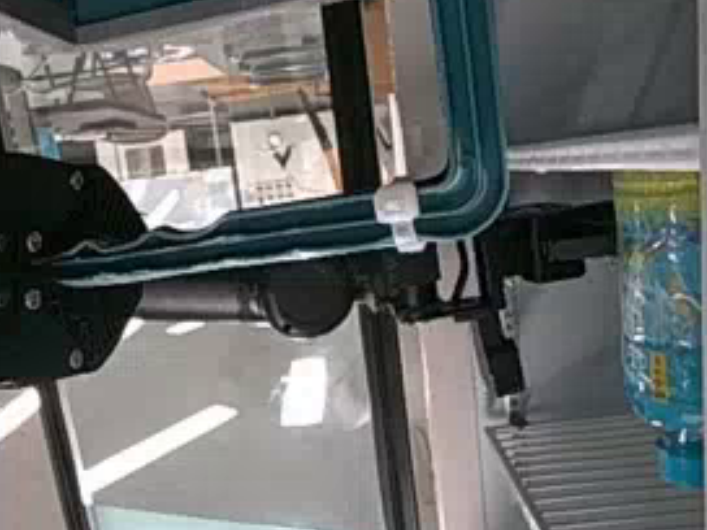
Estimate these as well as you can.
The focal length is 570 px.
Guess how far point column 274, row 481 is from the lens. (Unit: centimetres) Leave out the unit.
74
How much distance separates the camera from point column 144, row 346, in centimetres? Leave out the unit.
73
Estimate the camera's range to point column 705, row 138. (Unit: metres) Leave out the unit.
0.10
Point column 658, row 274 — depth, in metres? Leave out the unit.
0.33
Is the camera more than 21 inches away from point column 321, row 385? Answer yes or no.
Yes.
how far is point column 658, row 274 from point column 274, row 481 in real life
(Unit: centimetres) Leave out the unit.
57
